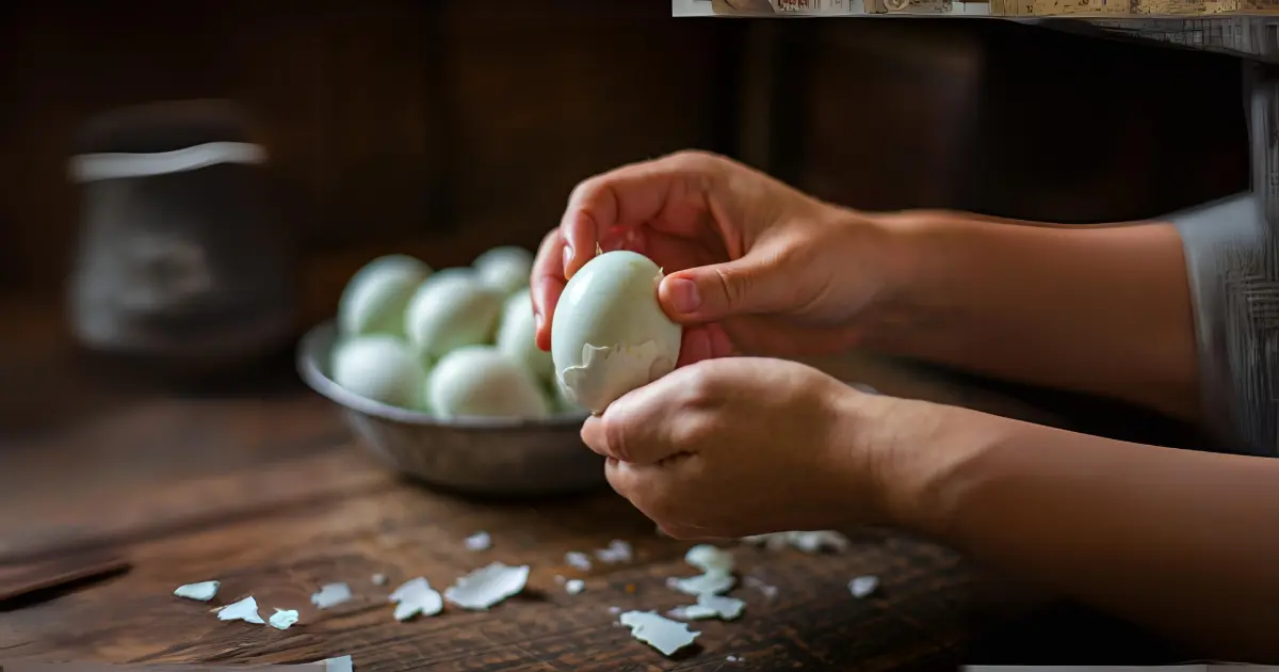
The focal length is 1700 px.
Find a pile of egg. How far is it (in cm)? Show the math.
Position in the image: (447, 339)
Opposite edges: (339, 316), (551, 363)
Size in the image = √((551 − 339)² + (363 − 316)²) = 217 px
Actual size ≈ 9.8 cm
Distance from the camera = focal length × actual size / size in the image = 1700 × 9.8 / 217 = 76.8 cm
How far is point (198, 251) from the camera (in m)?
0.824
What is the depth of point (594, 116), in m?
1.015
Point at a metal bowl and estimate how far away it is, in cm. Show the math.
Position in the image: (459, 441)
Opposite edges: (298, 371), (602, 484)
Size in the image = √((602 − 298)² + (484 − 371)²) = 324 px
Actual size ≈ 13.5 cm
Distance from the camera = focal length × actual size / size in the image = 1700 × 13.5 / 324 = 70.8 cm
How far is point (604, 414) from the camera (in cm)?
61.9
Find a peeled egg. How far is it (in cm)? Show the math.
Position in the image: (612, 331)
Opposite edges: (593, 412), (631, 252)
Size in the image = √((631 − 593)² + (412 − 252)²) = 164 px
Actual size ≈ 5.9 cm
Distance from the camera = focal length × actual size / size in the image = 1700 × 5.9 / 164 = 61.2 cm
